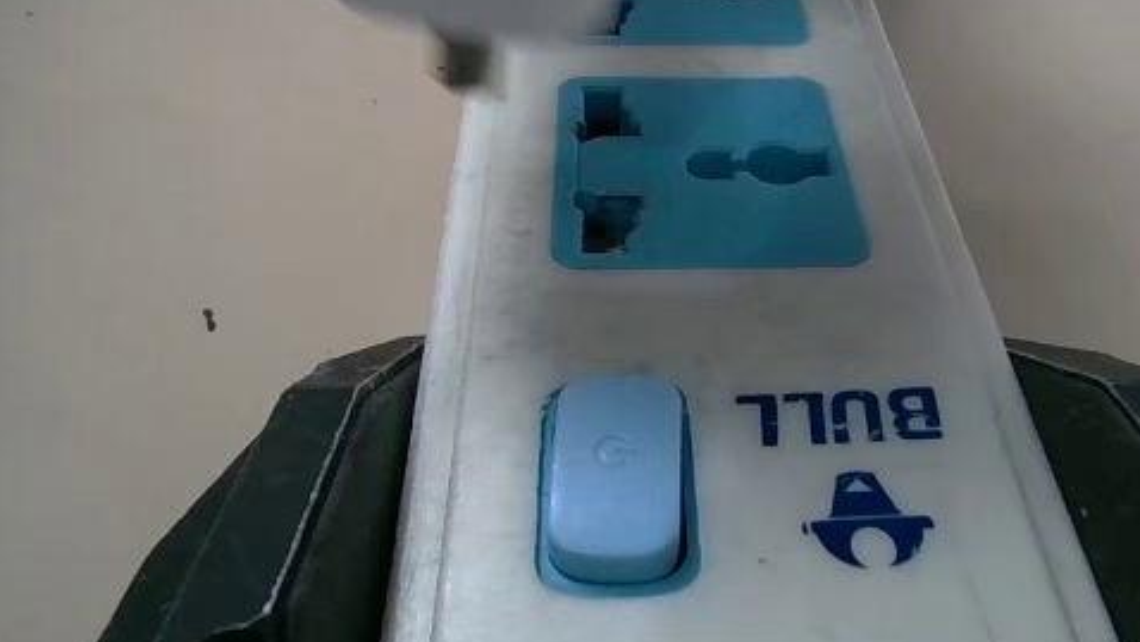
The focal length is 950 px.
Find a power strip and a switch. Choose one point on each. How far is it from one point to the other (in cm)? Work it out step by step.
Power strip: at (730, 514), depth: about 7.2 cm
Switch: at (621, 426), depth: about 7.3 cm
Difference in the image plane: about 1.1 cm
Depth difference = 7.3 - 7.2 = 0.1 cm
Total distance = sqrt(difference in the image plane^2 + depth difference^2) = sqrt(1.1^2 + 0.1^2) = 1.1 cm
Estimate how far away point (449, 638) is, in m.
0.066
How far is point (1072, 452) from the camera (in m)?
0.075
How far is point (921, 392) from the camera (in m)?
0.079
